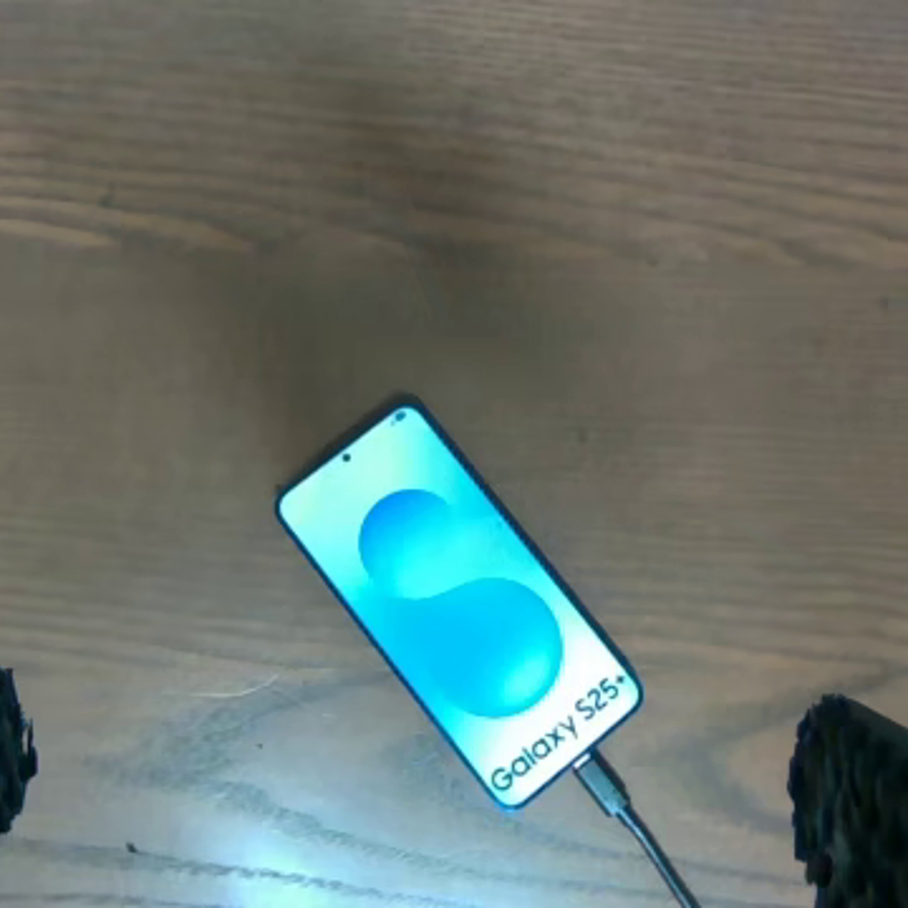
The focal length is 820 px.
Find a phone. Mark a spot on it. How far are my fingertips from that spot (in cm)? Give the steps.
Where the fingertips would meet: pixel (401, 744), depth ≈ 9.5 cm
Phone: pixel (513, 669), depth ≈ 32.8 cm
Ahead = object depth - fingertip depth = 32.8 - 9.5 = 23.3 cm
Right of the fingertips ≈ 4.2 cm
Down from the fingertips ≈ 5.2 cm
Total distance = √(ahead² + right² + down²) = √(23.3² + 4.2² + 5.2²) = 24.2 cm
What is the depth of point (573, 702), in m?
0.327
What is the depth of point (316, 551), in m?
0.334
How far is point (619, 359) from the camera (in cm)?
36.2
